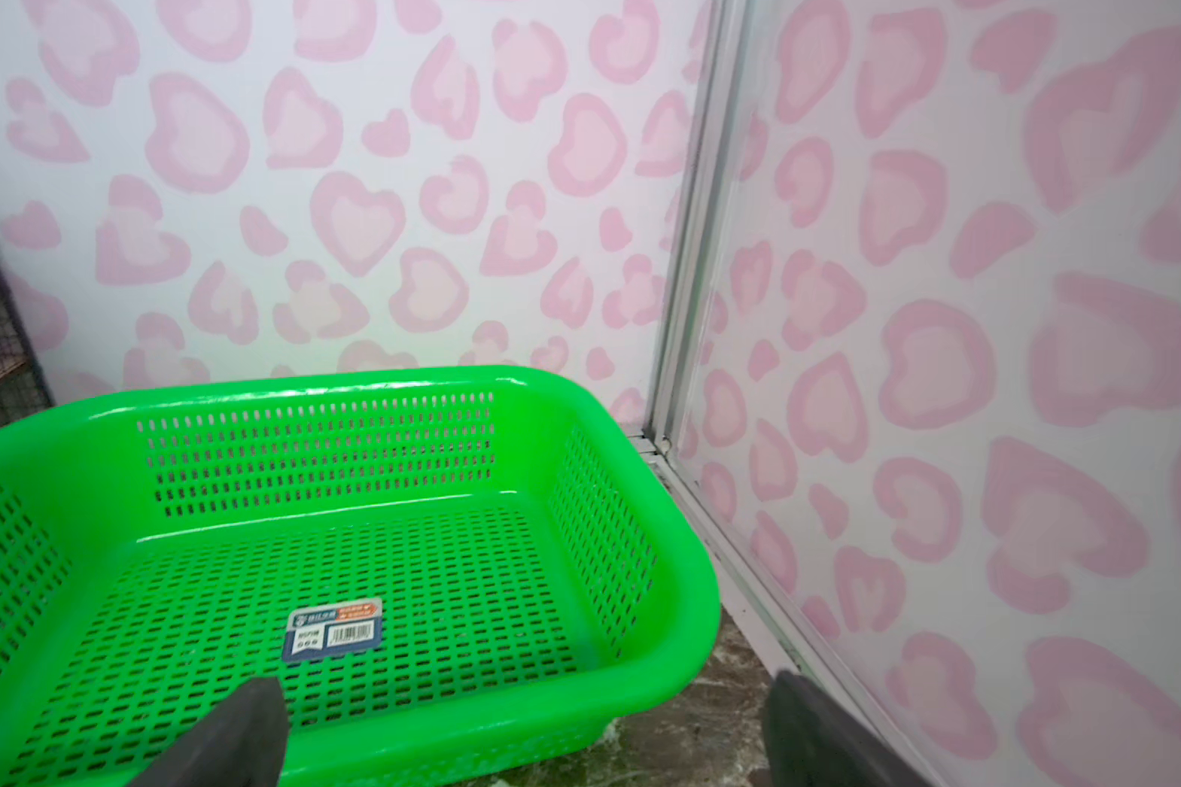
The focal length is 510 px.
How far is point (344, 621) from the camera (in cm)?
30.9
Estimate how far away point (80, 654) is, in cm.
28.5
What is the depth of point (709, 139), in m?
0.444
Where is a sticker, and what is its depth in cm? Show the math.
Position in the image: (330, 630)
Endpoints: (285, 637), (381, 623)
Size in the image = √((381 − 285)² + (637 − 623)²) = 97 px
True size ≈ 5.5 cm
Distance = focal length × true size ÷ size in the image = 510 × 5.5 ÷ 97 = 28.9 cm
